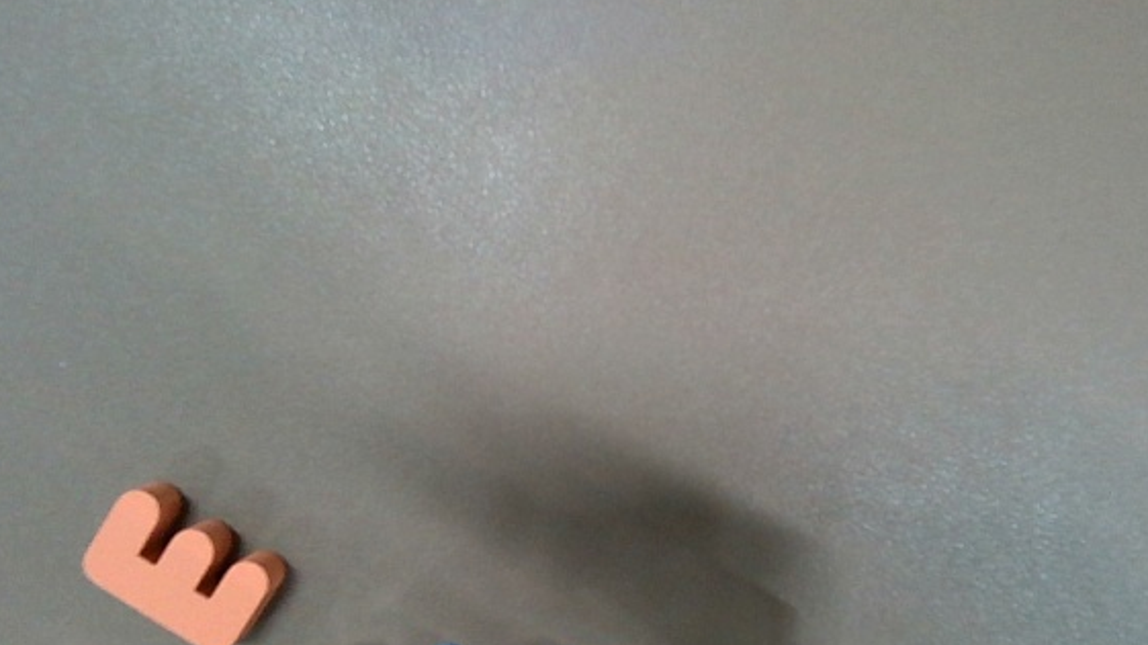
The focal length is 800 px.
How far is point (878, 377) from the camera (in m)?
0.151
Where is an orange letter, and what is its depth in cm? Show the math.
Location: (170, 582)
Endpoints: (107, 517), (256, 616)
Apparent span = √((256 - 107)² + (616 - 517)²) = 179 px
True span ≈ 3.2 cm
Distance from the camera = focal length · true span / apparent span = 800 · 3.2 / 179 = 14.3 cm
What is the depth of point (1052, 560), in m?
0.157
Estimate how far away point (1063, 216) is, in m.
0.147
